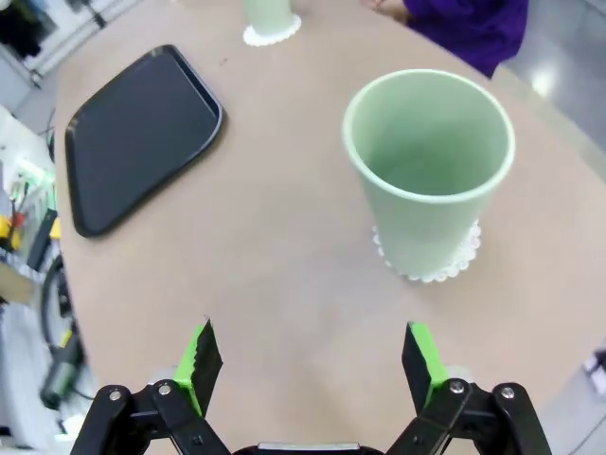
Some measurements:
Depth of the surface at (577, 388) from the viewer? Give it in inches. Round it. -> 9
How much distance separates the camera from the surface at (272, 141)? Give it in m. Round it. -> 0.38
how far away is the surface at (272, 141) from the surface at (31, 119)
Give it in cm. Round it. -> 353
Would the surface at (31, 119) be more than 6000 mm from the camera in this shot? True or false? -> False
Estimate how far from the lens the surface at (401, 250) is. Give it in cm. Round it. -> 23
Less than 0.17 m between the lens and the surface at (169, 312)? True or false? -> False
